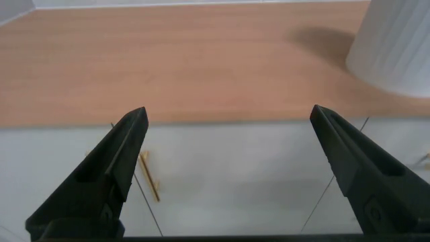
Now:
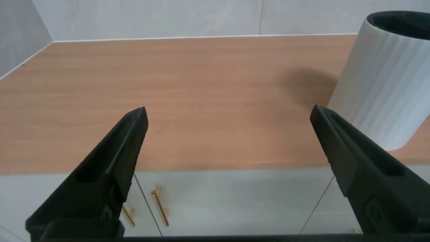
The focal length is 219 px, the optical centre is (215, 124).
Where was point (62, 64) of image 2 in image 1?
[43, 26]
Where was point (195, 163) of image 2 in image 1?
[188, 110]
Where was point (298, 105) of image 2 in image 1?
[313, 57]
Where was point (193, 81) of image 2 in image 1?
[189, 37]
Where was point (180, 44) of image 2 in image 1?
[176, 9]
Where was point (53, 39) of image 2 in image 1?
[36, 5]
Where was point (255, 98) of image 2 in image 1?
[261, 51]
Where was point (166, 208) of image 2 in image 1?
[157, 180]
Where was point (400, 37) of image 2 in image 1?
out of view
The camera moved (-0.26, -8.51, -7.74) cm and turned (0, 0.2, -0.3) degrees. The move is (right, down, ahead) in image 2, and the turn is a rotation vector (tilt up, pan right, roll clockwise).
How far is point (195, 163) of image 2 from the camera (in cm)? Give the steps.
Match in image 1: (188, 110)
Lens distortion: small
With the camera's turn undone = (188, 110) rotated by (0, -0.2, 0.3) degrees = (187, 110)
Disparity in y = 110 − 163 = -53 px
Pixels from centre = 110 − 124 = -14 px
Depth = (focal length × move down − pixels from centre × move ahead) ÷ disparity = (219 × (-8.51) − (-14) × (-7.74)) ÷ (-53) = (-1863.69 − 108.36) ÷ (-53) = -1972.05 ÷ (-53) = 37.2 cm
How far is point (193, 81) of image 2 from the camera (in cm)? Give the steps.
Match in image 1: (189, 37)
Lens distortion: small
With the camera's turn undone = (189, 37) rotated by (0, -0.2, 0.3) degrees = (189, 37)
Disparity in y = 37 − 81 = -44 px
Pixels from centre = 37 − 124 = -87 px
Depth = (focal length × move down − pixels from centre × move ahead) ÷ disparity = (219 × (-8.51) − (-87) × (-7.74)) ÷ (-44) = (-1863.69 − 673.38) ÷ (-44) = -2537.07 ÷ (-44) = 57.7 cm
